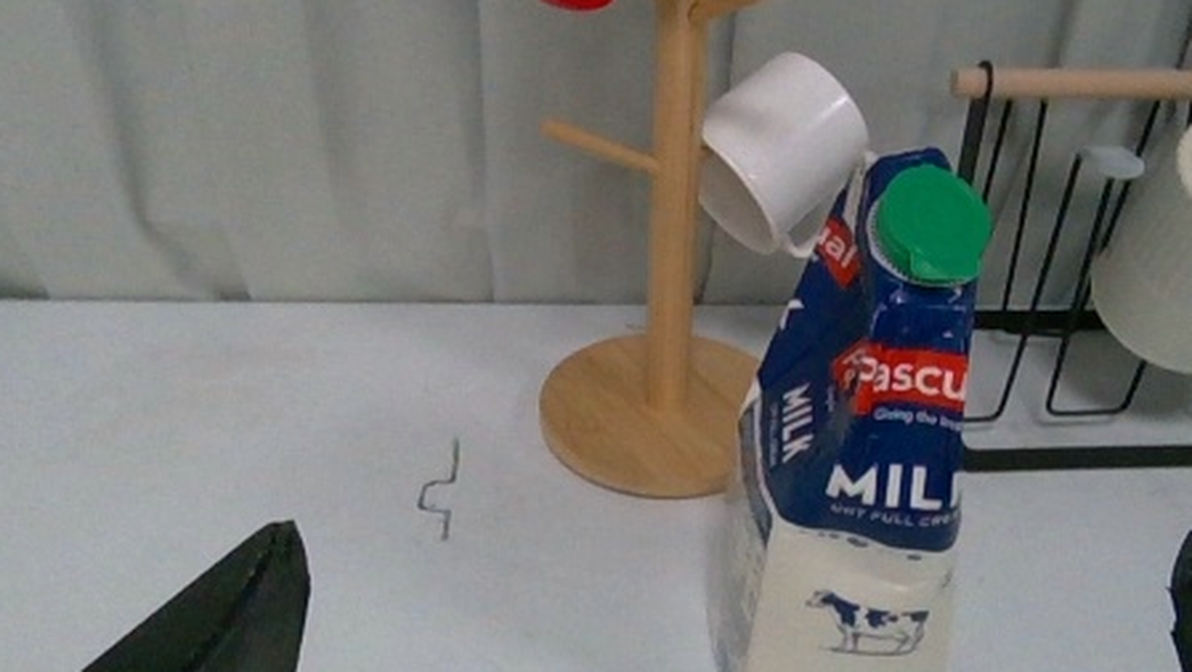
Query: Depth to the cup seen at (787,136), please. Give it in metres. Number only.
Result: 0.464
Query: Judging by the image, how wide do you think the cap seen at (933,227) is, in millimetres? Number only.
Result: 29
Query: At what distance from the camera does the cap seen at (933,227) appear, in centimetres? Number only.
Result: 28.2
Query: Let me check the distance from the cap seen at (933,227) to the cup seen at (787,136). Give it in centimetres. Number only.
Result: 18.9
